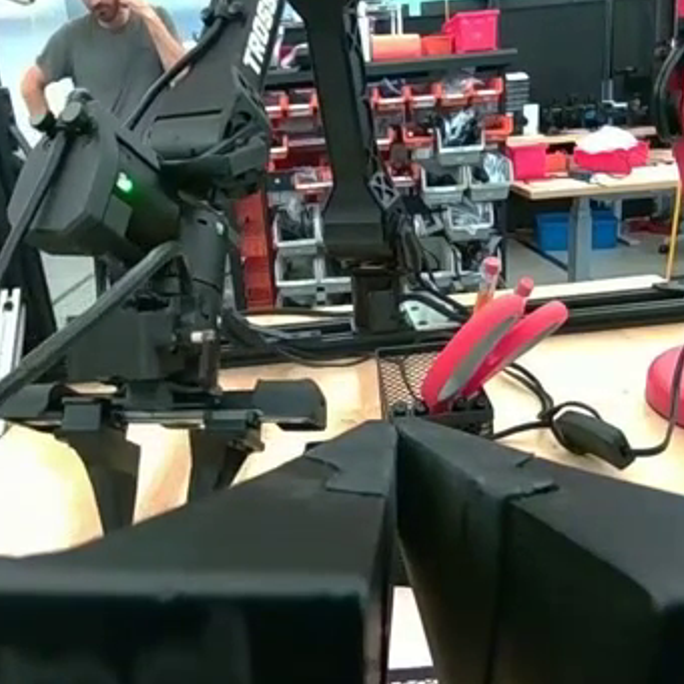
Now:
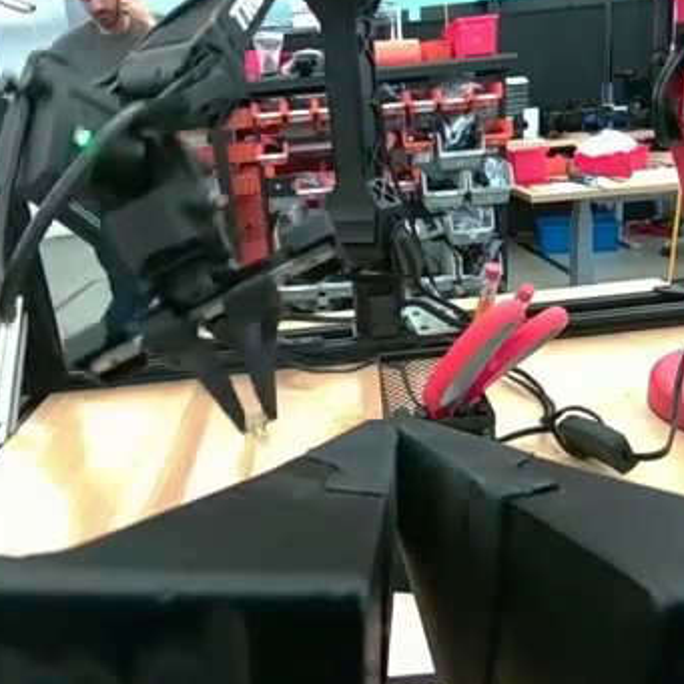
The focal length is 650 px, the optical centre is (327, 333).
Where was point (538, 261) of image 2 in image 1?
[537, 258]
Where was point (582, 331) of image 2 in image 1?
[581, 328]
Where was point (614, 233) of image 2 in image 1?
[613, 230]
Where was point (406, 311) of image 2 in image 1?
[404, 306]
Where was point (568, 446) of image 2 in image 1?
[566, 441]
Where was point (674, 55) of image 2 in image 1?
[675, 51]
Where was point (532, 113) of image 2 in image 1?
[532, 109]
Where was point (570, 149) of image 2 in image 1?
[570, 145]
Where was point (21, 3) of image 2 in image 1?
out of view
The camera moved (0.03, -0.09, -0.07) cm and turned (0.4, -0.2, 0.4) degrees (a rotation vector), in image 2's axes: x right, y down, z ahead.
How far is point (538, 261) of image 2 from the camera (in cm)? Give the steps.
Same point in image 1: (537, 258)
Lens distortion: small
Corrected for the turn = (537, 258) rotated by (-0.4, 0.2, -0.4) degrees = (539, 261)
Disparity in x = 539 - 538 = 1 px, too small to triangulate
Estimated depth ~ 361.6 cm
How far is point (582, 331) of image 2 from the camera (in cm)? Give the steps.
Same point in image 1: (581, 328)
Lens distortion: small
Corrected for the turn = (581, 328) rotated by (-0.4, 0.2, -0.4) degrees = (584, 331)
Disparity in x = 584 - 582 = 2 px, too small to triangulate
Estimated depth ~ 68.2 cm
